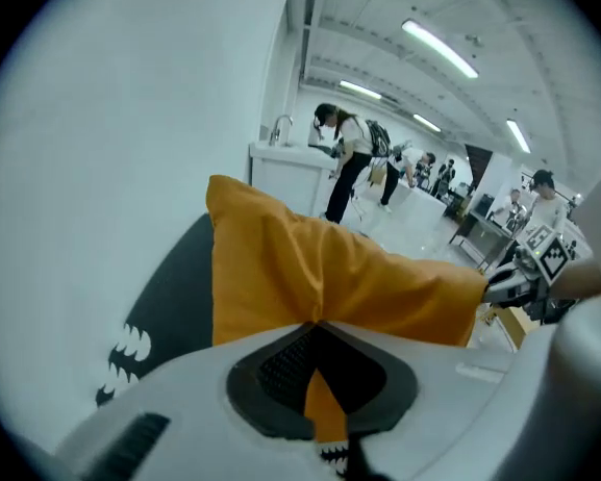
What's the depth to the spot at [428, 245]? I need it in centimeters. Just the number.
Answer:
199.6
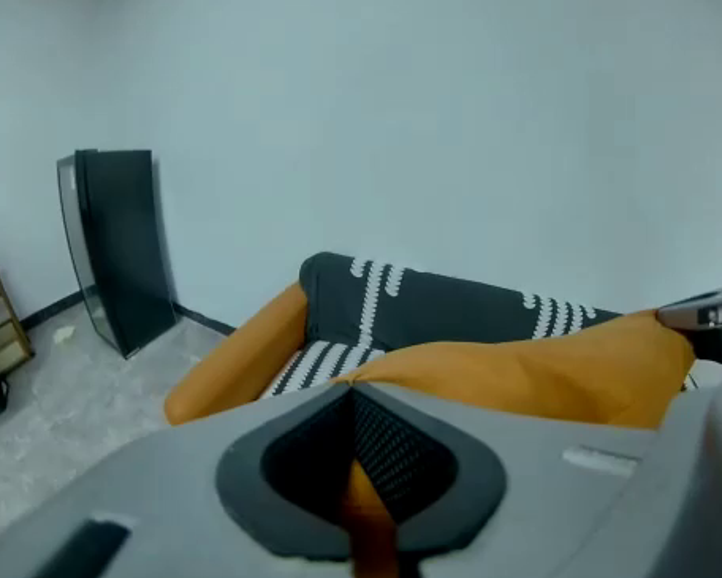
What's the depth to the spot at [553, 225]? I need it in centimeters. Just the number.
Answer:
62.2
